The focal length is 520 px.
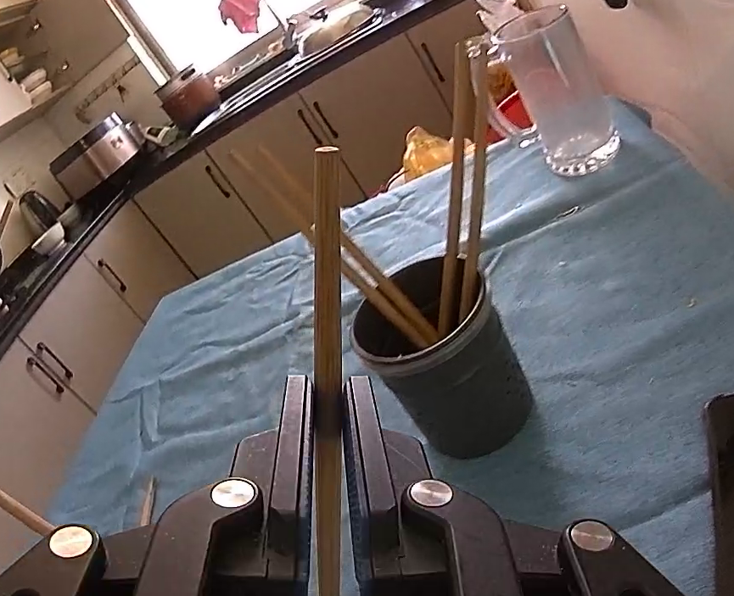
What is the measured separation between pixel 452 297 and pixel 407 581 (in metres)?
0.24

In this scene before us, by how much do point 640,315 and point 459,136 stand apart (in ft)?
0.57

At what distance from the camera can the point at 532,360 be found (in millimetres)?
340

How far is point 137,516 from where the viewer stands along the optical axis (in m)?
0.41

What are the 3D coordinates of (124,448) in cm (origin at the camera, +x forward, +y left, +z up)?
(50.2, 25.6, -16.7)

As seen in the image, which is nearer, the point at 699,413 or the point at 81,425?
the point at 699,413

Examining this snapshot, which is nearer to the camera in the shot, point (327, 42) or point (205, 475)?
point (205, 475)

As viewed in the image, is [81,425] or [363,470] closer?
[363,470]

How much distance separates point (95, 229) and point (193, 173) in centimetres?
37.6

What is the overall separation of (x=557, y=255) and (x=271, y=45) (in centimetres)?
186.6

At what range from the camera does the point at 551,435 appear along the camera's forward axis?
0.29 metres

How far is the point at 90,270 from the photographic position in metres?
1.40

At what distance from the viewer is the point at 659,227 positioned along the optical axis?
35.8 cm

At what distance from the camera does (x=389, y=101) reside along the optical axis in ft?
4.78

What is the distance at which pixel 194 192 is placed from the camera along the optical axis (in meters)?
1.67

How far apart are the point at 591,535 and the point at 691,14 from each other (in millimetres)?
569

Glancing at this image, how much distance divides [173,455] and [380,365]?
0.29m

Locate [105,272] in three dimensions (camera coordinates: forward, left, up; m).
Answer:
(1.463, 0.802, 0.069)

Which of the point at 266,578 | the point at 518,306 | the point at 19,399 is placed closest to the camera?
the point at 266,578

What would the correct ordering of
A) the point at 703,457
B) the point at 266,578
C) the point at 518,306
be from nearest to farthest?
the point at 266,578 < the point at 703,457 < the point at 518,306

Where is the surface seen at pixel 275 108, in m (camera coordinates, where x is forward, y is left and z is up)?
(1.484, 0.272, 0.570)

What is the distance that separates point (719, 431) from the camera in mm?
217

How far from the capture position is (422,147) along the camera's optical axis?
0.90 m
